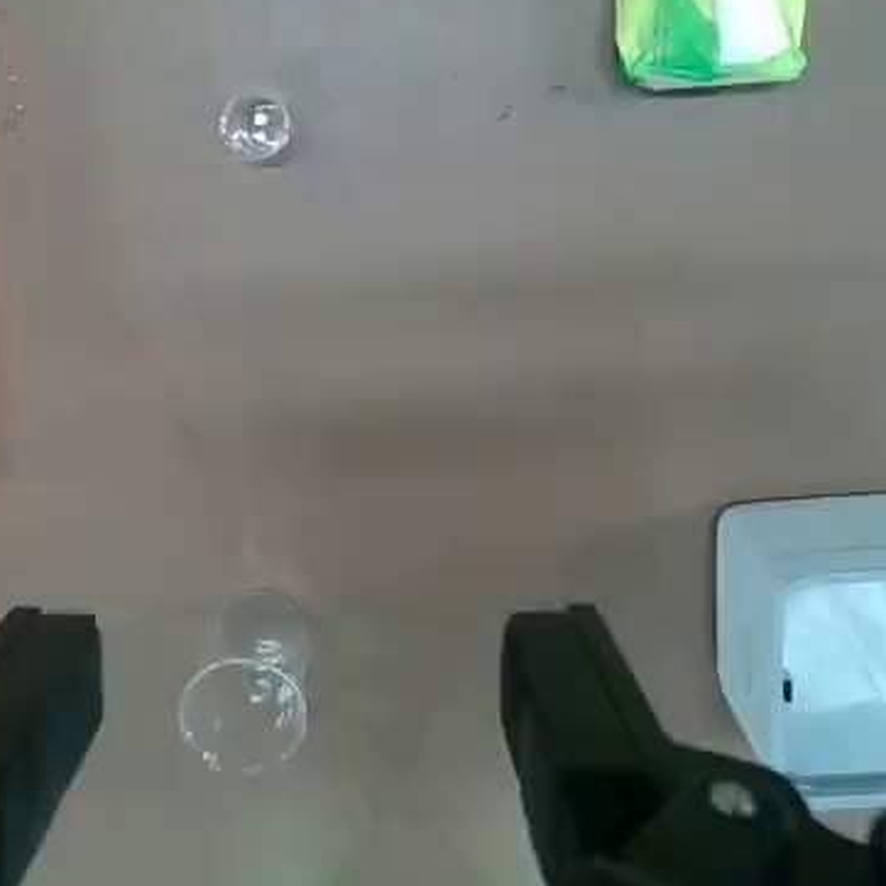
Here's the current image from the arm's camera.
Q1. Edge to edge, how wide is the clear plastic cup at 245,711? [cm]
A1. 8.0

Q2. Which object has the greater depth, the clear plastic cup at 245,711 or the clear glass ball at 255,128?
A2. clear plastic cup

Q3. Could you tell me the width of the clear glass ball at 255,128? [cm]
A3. 4.3

